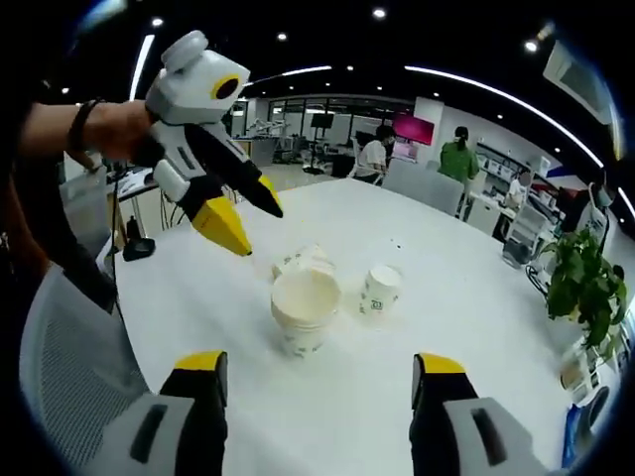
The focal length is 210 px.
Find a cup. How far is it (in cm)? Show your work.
Position in the image: (305, 295)
Edges: (271, 302), (330, 321)
Size in pixels = sqrt((330 - 271)^2 + (321 - 302)^2) = 62 px
True size ≈ 6.2 cm
Distance = focal length * true size / size in pixels = 210 * 6.2 / 62 = 21.0 cm
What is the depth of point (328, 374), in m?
0.234
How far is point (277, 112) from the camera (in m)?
5.150
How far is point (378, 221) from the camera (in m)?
0.668
